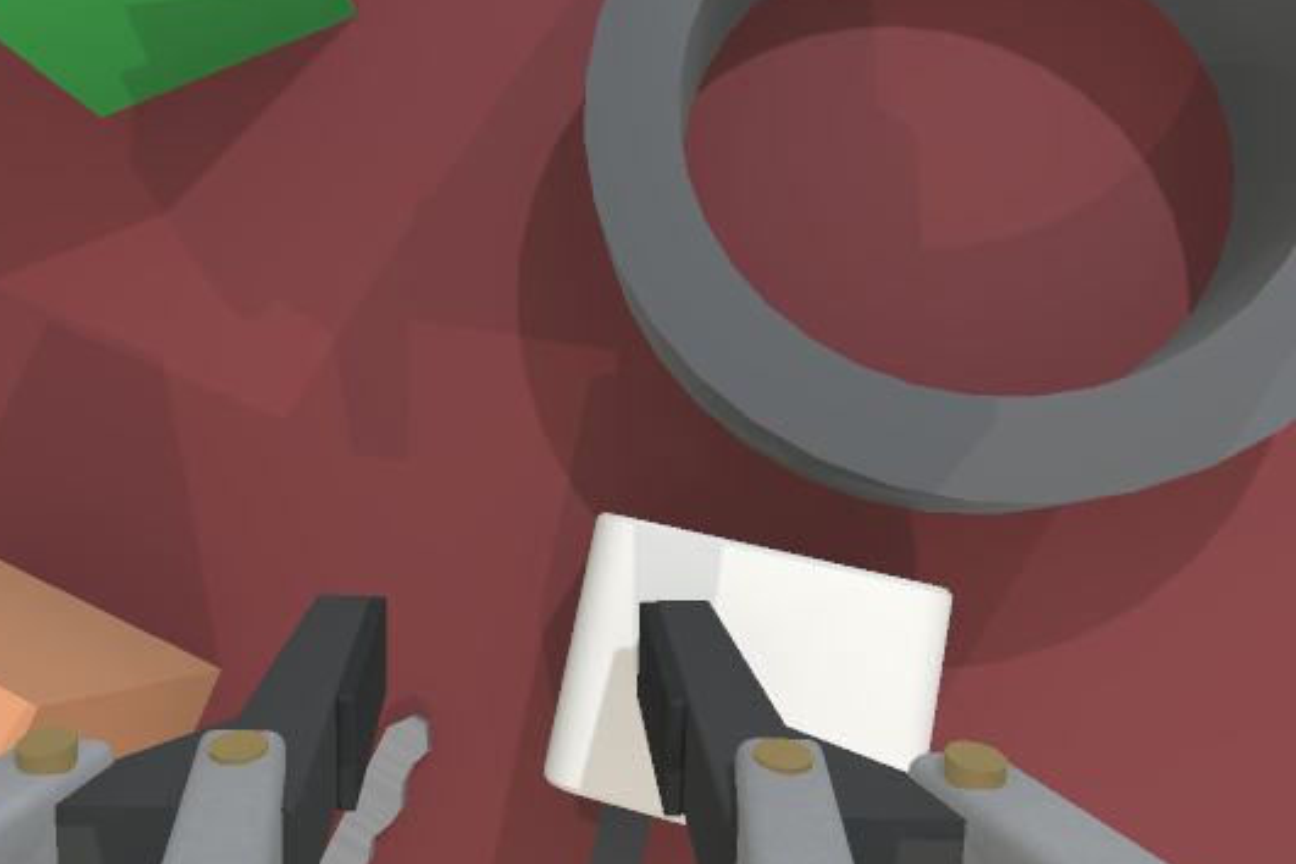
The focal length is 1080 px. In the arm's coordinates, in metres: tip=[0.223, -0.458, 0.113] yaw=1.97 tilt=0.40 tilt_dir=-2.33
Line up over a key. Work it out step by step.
Key: at (372, 811)
Spot straight below the gripper: (547, 632)
Offset right in the image ≈ -0.023 m
Offset up in the image ≈ -0.025 m
Image right, in the arm's axes = (cos(yaw), sin(yaw)) = (cos(1.97), sin(1.97)) = (-0.389, 0.921)
Image up, in the arm's axes = (-sin(yaw), cos(yaw)) = (-0.921, -0.389)
Move = offset right × image right + offset up × image up = -0.023 × (-0.389, 0.921) + (-0.025) × (-0.921, -0.389) = (0.032, -0.011) m
Target = tip + move = (0.223, -0.458) + (0.032, -0.011) = (0.255, -0.469) m
Length of the move = √(0.032² + (-0.011)²) = 0.034 m
Lined up already (within 0.02 m)? 0.034 ≥ 0.02, so no
